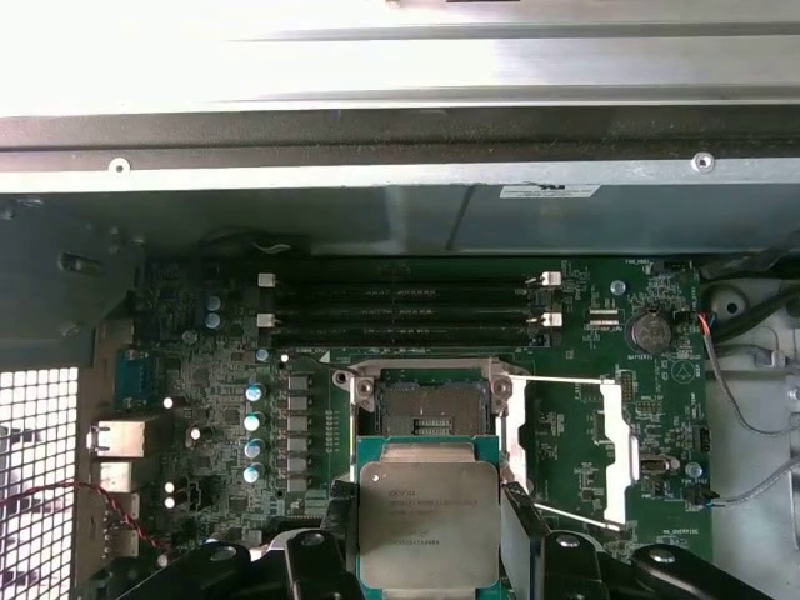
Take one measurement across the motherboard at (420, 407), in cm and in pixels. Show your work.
Physical size ≈ 30.3 cm
Opposite edges: (114, 406), (704, 409)
Size in pixels = sqrt((704 - 114)^2 + (409 - 406)^2) = 590 px
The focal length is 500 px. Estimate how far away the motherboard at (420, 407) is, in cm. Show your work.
Depth = focal length * physical size / size in pixels = 500 * 30.3 / 590 = 25.7 cm
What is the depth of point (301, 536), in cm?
10.7
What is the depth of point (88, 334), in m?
0.23
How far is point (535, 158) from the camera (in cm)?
11.4
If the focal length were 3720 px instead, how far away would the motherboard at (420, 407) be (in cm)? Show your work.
Depth = focal length * physical size / size in pixels = 3720 * 30.3 / 590 = 191.0 cm
